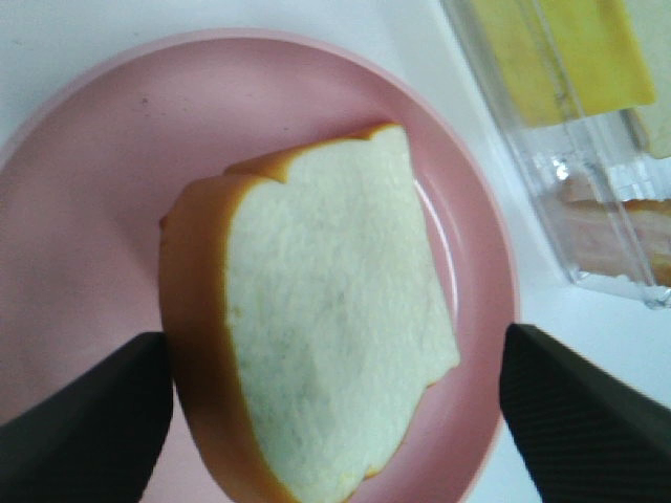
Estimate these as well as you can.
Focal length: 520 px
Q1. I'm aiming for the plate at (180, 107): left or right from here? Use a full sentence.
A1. To line up with the plate at (180, 107), the gripper must shift left.

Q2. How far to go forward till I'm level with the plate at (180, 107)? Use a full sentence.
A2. The approach-axis offset between the TCP and the plate at (180, 107) is 0.091 m.

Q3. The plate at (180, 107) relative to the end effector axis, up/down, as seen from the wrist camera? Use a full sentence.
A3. In the end effector frame, the vertical misalignment between the approach axis and the plate at (180, 107) is 0.047 m up.

